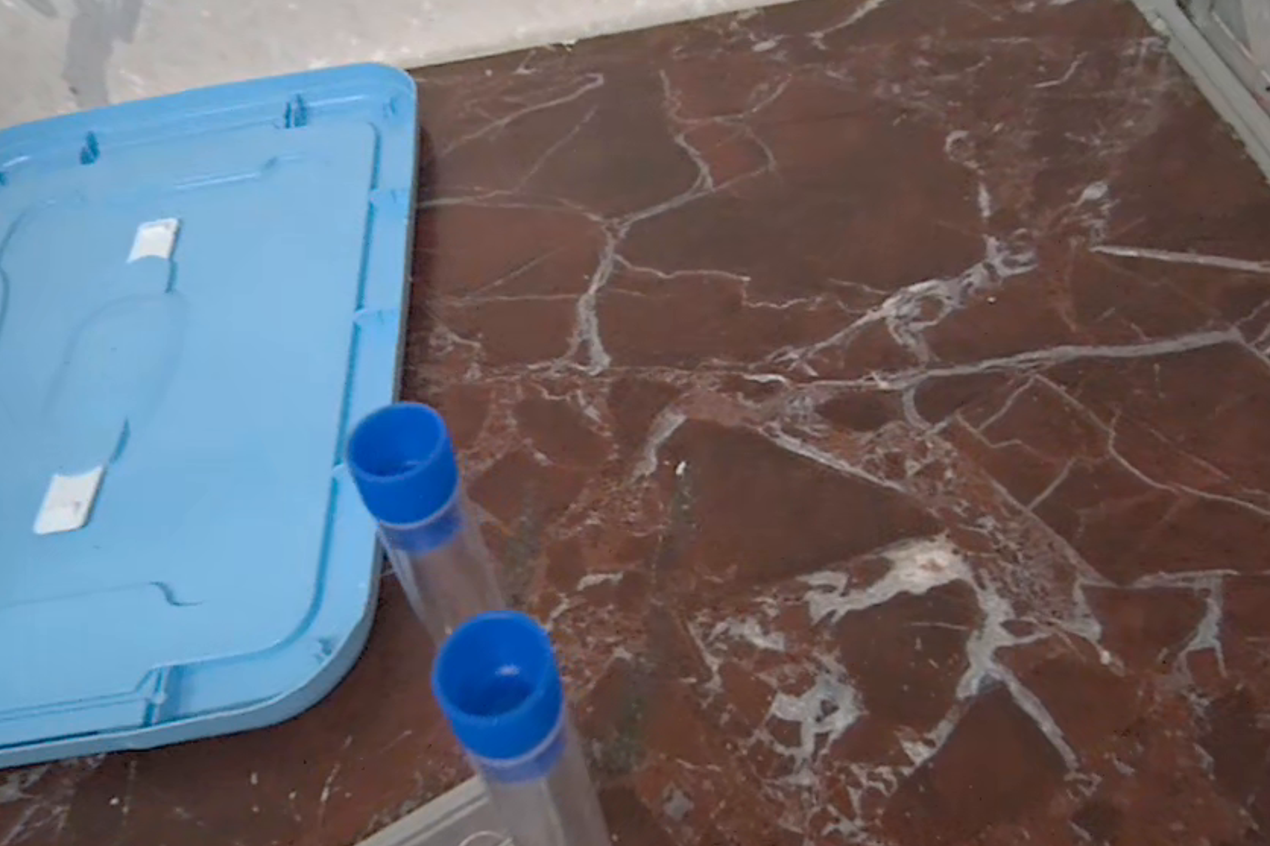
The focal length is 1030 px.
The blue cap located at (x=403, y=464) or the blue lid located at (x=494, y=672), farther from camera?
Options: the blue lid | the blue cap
the blue cap
